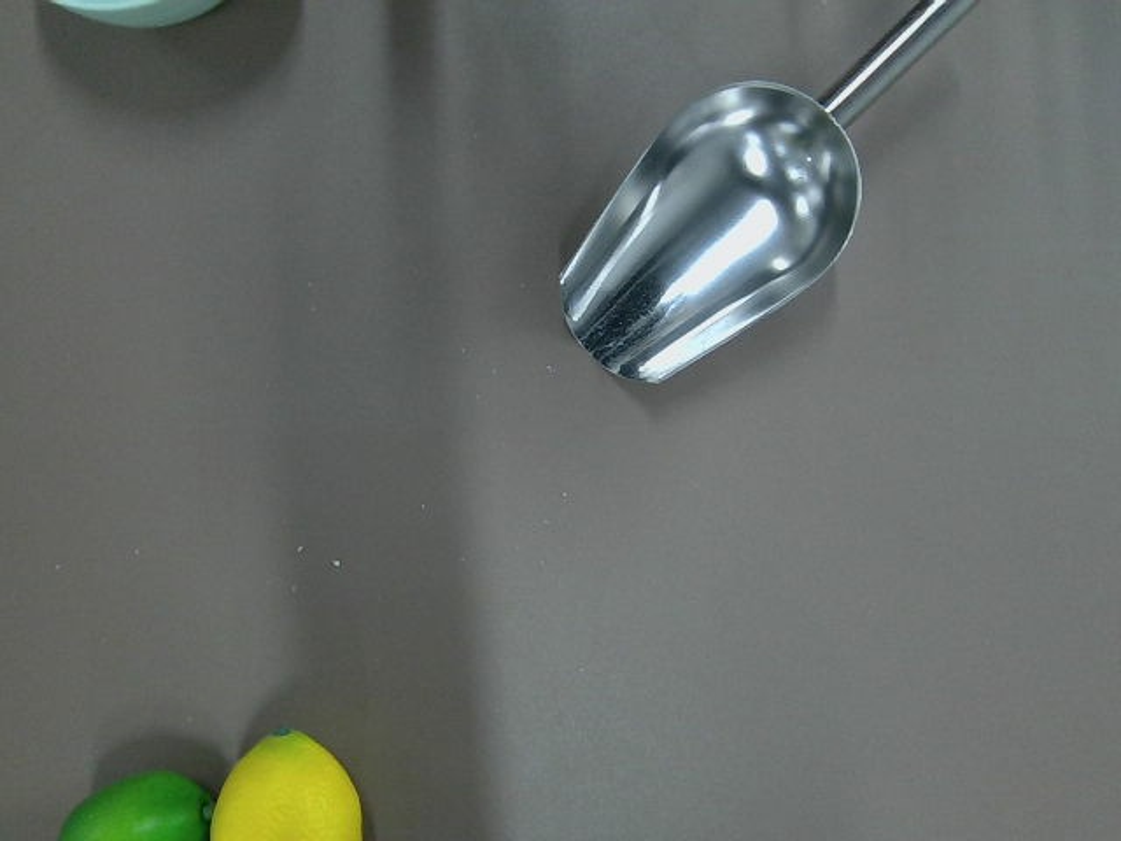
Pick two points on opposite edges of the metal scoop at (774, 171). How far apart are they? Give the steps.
True size ≈ 9.0 cm
Endpoints: (693, 103), (849, 233)
Size in the image = √((849 - 693)² + (233 - 103)²) = 203 px
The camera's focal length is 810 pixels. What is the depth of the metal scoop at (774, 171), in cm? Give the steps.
Distance = focal length × true size / size in the image = 810 × 9.0 / 203 = 35.9 cm
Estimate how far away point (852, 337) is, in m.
0.39
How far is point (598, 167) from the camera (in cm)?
39.8
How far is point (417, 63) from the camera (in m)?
0.40
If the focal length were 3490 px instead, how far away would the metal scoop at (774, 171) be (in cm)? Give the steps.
Distance = focal length × true size / size in the image = 3490 × 9.0 / 203 = 154.7 cm
